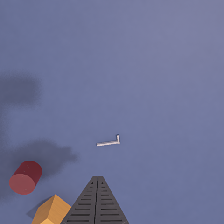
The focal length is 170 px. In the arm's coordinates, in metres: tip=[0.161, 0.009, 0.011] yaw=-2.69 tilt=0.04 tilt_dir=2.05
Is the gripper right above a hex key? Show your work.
Hex key: pixel (110, 142)
Where the gripper would land: (100, 134)
Offset right in the picture ≈ 0.014 m
Offset up in the picture ≈ -0.011 m
Picture right, in the arm's axes = (cos(yaw), sin(yaw)) = (cos(-2.69), sin(-2.69)) = (-0.900, -0.436)
Picture up, in the arm's axes = (-sin(yaw), cos(yaw)) = (0.436, -0.900)
Move = offset right · picture right + offset up · picture up = 0.014 · (-0.900, -0.436) + (-0.011) · (0.436, -0.900) = (-0.017, 0.004) m
Goal = tip + move = (0.161, 0.009) + (-0.017, 0.004) = (0.144, 0.013) m
Length of the move = √((-0.017)² + 0.004²) = 0.017 m
Lined up (within 0.02 m)? 0.017 < 0.02, so yes
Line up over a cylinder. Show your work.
Cylinder: pixel (25, 177)
Where the gripper would land: (100, 134)
Offset right in the picture ≈ -0.100 m
Offset up in the picture ≈ -0.049 m
Picture right, in the arm's axes = (cos(yaw), sin(yaw)) = (cos(-2.69), sin(-2.69)) = (-0.900, -0.436)
Picture up, in the arm's axes = (-sin(yaw), cos(yaw)) = (0.436, -0.900)
Move = offset right · picture right + offset up · picture up = -0.100 · (-0.900, -0.436) + (-0.049) · (0.436, -0.900) = (0.069, 0.088) m
Goal = tip + move = (0.161, 0.009) + (0.069, 0.088) = (0.230, 0.097) m
Length of the move = √(0.069² + 0.088²) = 0.112 m
Lined up already (within 0.02 m)? 0.112 ≥ 0.02, so no
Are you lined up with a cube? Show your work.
Cube: pixel (51, 211)
Where the gripper would land: (100, 134)
Offset right in the picture ≈ -0.072 m
Offset up in the picture ≈ -0.110 m
Picture right, in the arm's axes = (cos(yaw), sin(yaw)) = (cos(-2.69), sin(-2.69)) = (-0.900, -0.436)
Picture up, in the arm's axes = (-sin(yaw), cos(yaw)) = (0.436, -0.900)
Move = offset right · picture right + offset up · picture up = -0.072 · (-0.900, -0.436) + (-0.110) · (0.436, -0.900) = (0.017, 0.130) m
Goal = tip + move = (0.161, 0.009) + (0.017, 0.130) = (0.178, 0.139) m
Length of the move = √(0.017² + 0.130²) = 0.131 m
Lined up (within 0.02 m)? 0.131 ≥ 0.02, so no
